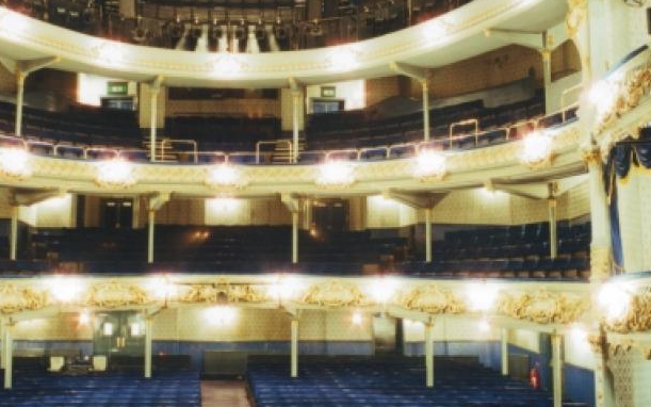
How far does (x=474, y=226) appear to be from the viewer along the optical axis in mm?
22031

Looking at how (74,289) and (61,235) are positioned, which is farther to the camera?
(61,235)

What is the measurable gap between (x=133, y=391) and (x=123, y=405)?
2032mm

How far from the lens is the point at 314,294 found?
58.9ft

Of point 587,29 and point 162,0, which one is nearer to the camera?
point 587,29

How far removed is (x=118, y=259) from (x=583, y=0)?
601 inches

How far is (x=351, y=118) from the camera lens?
23.7 metres

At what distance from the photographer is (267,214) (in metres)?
23.7

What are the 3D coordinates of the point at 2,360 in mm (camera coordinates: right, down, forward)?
(-10666, 5186, 17680)

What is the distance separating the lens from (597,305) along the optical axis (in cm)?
1067

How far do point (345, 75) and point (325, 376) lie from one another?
413 inches

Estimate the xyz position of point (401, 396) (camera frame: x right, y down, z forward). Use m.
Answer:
(1.94, 5.04, 14.90)

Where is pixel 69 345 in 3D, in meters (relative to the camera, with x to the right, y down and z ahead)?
(-9.71, 5.39, 20.60)

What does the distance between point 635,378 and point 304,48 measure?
15.0 m

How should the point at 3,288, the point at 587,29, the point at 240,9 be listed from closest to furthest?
the point at 587,29 → the point at 3,288 → the point at 240,9

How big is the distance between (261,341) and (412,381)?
699 centimetres

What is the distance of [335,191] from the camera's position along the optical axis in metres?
19.2

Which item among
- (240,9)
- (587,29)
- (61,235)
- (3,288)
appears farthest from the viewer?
(240,9)

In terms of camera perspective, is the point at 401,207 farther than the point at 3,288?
Yes

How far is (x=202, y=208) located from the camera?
2332 centimetres

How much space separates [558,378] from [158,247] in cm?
1340

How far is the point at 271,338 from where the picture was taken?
874 inches

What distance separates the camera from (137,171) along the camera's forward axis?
18.3 m
